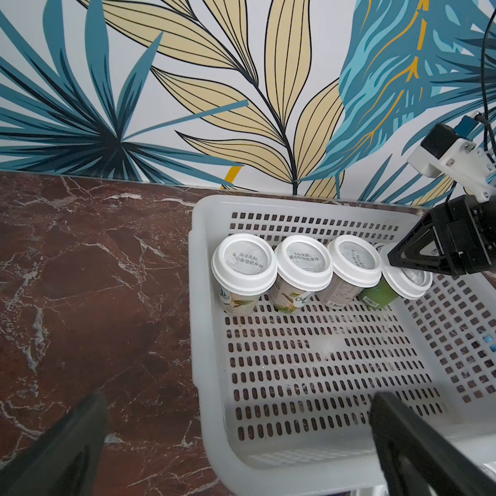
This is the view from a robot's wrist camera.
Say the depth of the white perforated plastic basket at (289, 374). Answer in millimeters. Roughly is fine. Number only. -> 308
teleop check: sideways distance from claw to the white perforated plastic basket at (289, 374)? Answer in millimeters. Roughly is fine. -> right 57
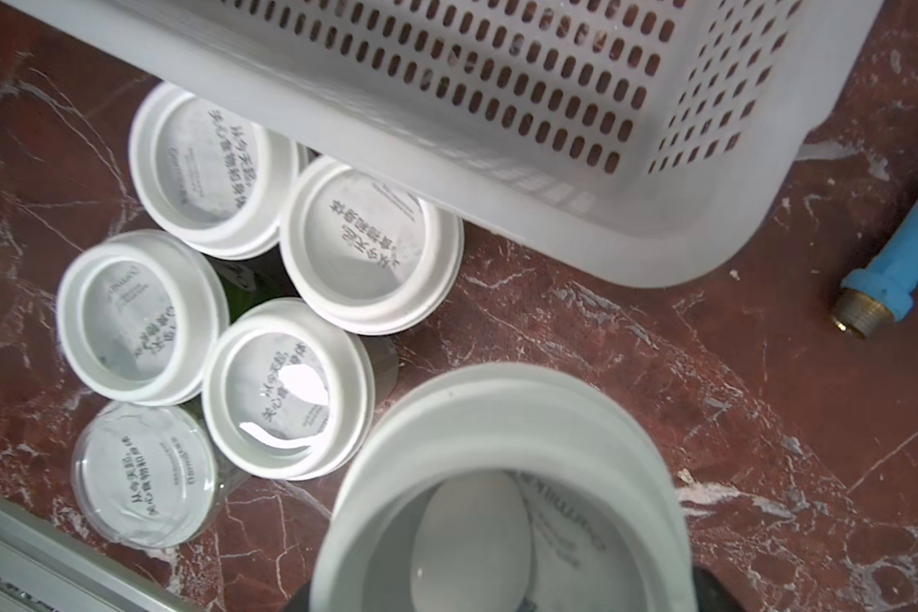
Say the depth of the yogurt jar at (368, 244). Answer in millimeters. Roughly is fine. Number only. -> 202
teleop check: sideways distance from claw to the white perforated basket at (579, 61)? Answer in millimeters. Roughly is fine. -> right 31
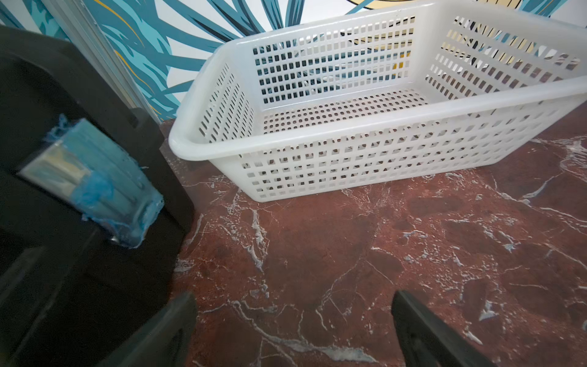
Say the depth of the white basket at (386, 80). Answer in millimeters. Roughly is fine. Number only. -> 358
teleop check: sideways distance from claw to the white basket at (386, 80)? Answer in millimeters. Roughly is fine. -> right 163
